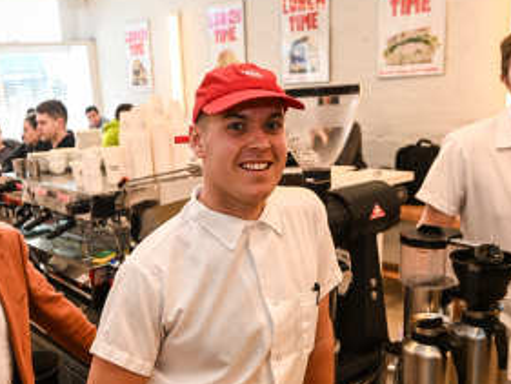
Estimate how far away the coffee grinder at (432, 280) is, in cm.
174.4
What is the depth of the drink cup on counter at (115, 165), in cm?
242.0
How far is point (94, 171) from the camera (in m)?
2.420
